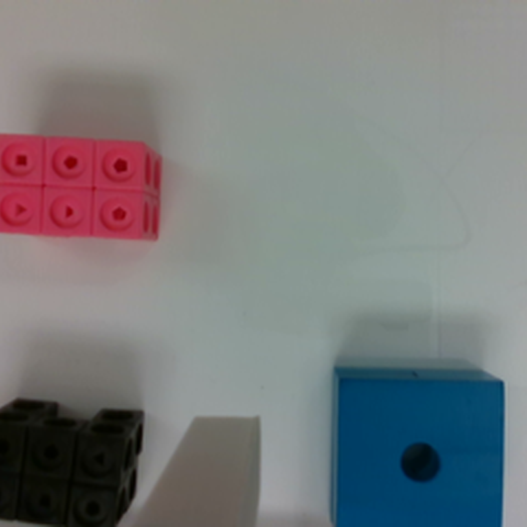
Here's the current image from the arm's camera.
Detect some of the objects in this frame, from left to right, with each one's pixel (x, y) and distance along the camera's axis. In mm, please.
pink linking cube block: [66, 211]; 274 mm
pink linking cube block: [69, 161]; 276 mm
pink linking cube block: [115, 214]; 278 mm
pink linking cube block: [126, 165]; 276 mm
blue cube block: [413, 449]; 306 mm

